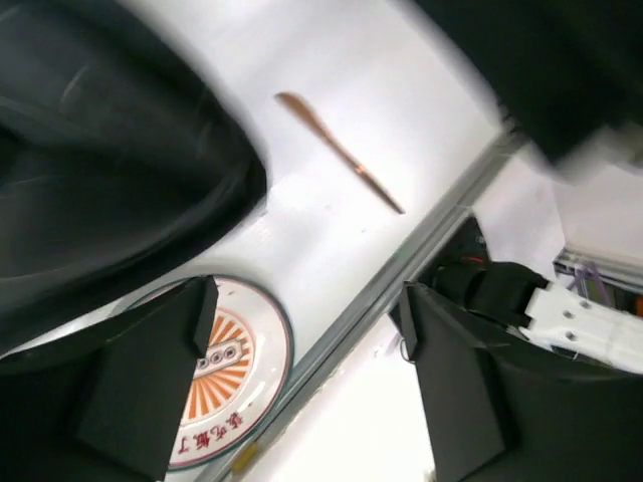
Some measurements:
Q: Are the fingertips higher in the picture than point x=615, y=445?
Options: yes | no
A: yes
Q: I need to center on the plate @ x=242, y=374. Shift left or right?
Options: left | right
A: left
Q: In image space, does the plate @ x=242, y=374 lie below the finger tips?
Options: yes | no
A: yes
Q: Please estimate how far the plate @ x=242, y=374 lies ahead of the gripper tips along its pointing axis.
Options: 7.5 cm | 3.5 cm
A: 7.5 cm
